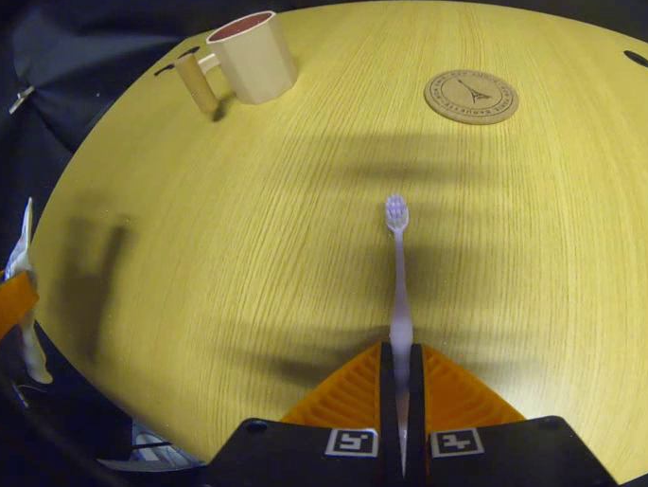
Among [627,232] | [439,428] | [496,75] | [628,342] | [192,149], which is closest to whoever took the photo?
[439,428]

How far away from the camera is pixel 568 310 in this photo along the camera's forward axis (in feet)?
0.46

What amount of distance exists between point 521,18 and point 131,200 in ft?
2.09

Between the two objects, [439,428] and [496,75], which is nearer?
[439,428]

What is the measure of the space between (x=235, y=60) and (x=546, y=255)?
331mm

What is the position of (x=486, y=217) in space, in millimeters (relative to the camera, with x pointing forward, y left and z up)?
(182, -109, 19)

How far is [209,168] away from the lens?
276 millimetres

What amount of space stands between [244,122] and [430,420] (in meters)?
0.32

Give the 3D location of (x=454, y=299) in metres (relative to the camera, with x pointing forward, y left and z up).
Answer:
(0.169, -0.077, -0.040)

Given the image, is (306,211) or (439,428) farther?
(306,211)

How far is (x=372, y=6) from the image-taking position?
37.5 cm

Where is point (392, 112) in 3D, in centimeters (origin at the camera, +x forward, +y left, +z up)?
(24.3, -5.7, 13.3)

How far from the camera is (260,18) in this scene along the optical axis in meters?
0.24

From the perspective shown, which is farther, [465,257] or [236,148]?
[236,148]

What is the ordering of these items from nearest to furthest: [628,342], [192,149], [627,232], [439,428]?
1. [439,428]
2. [628,342]
3. [627,232]
4. [192,149]

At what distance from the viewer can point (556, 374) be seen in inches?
5.04

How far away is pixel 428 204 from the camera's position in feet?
0.65

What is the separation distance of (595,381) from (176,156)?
0.44 meters

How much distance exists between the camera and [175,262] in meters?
0.24

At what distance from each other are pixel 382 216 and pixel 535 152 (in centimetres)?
14.2

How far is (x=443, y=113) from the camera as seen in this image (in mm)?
225

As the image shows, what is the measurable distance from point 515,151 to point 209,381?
310 mm

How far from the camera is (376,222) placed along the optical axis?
0.671ft
